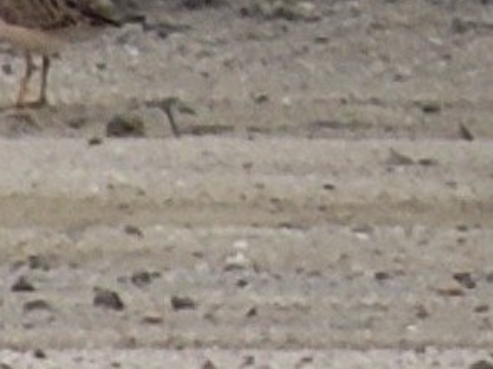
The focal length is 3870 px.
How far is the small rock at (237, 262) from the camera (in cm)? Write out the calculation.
Opposite edges: (224, 261), (250, 260)
Physical size ≈ 6.4 cm
Apparent size = √((250 − 224)² + (261 − 260)²) = 26 px
Depth = focal length × physical size ÷ apparent size = 3870 × 6.4 ÷ 26 = 952.6 cm
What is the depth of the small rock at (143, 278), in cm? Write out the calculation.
Opposite edges: (130, 280), (161, 274)
Physical size ≈ 7.7 cm
Apparent size = √((161 − 130)² + (280 − 274)²) = 32 px
Depth = focal length × physical size ÷ apparent size = 3870 × 7.7 ÷ 32 = 931.2 cm
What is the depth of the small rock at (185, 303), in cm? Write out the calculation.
Opposite edges: (170, 304), (195, 302)
Physical size ≈ 6.0 cm
Apparent size = √((195 − 170)² + (304 − 302)²) = 25 px
Depth = focal length × physical size ÷ apparent size = 3870 × 6.0 ÷ 25 = 928.8 cm
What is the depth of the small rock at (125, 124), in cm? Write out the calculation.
Opposite edges: (105, 126), (144, 126)
Physical size ≈ 11.3 cm
Apparent size = 144 − 105 = 39 px
Depth = focal length × physical size ÷ apparent size = 3870 × 11.3 ÷ 39 = 1121.3 cm
